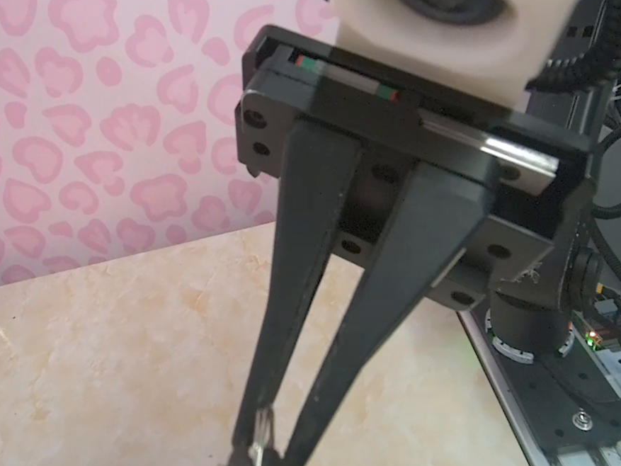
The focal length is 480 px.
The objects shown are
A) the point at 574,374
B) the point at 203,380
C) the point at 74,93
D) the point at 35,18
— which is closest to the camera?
the point at 574,374

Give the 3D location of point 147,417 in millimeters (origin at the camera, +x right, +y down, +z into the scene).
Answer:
(-171, 177, 484)

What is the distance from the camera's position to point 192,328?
565 millimetres

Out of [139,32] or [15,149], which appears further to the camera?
[15,149]

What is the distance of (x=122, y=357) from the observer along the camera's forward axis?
548mm

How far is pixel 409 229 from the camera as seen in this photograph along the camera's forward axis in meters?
0.123

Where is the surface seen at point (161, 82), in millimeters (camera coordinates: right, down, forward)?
(-208, -194, 625)

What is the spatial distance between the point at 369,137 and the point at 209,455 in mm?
396

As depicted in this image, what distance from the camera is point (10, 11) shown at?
543mm

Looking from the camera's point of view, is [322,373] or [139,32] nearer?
[322,373]

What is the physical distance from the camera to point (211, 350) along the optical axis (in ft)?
1.750

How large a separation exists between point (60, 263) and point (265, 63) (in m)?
0.749

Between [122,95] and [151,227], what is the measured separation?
0.689ft

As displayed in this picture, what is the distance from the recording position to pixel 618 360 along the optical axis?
0.452 m

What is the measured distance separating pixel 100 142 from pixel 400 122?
63.0cm

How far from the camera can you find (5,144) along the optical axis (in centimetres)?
63.3

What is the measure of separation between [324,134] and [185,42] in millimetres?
545

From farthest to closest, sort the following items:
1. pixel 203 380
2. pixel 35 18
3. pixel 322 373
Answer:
pixel 35 18 > pixel 203 380 > pixel 322 373

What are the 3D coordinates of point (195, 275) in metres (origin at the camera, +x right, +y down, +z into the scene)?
(-0.159, 0.053, 0.633)

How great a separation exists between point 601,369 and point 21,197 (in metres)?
0.747

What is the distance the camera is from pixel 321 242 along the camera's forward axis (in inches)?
4.90

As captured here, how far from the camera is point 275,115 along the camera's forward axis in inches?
5.34
